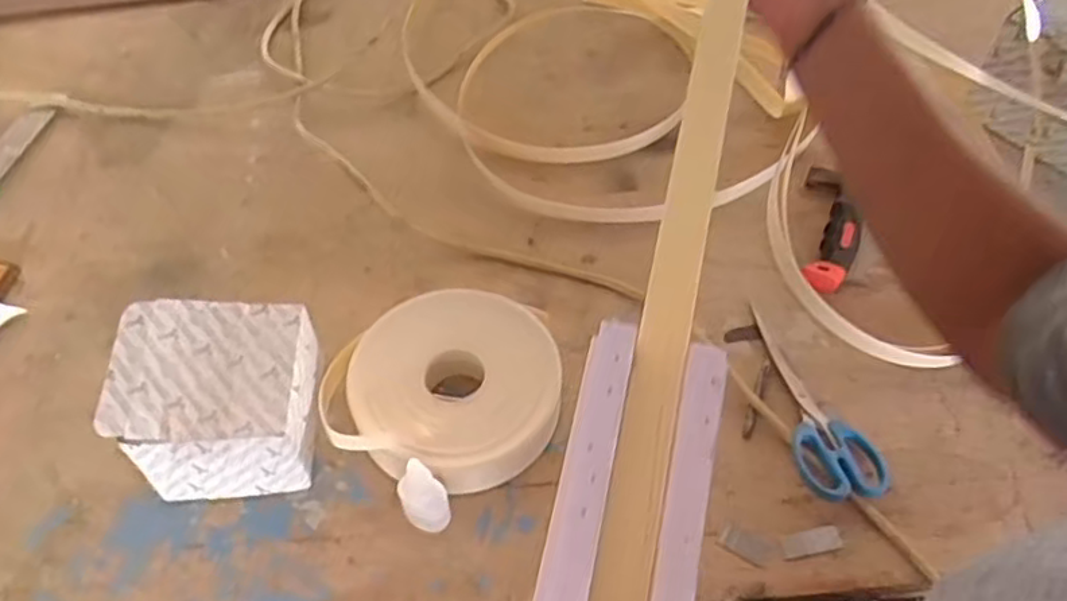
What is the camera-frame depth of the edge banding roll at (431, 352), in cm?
66.6
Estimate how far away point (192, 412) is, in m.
0.583
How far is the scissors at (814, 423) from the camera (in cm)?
68.8
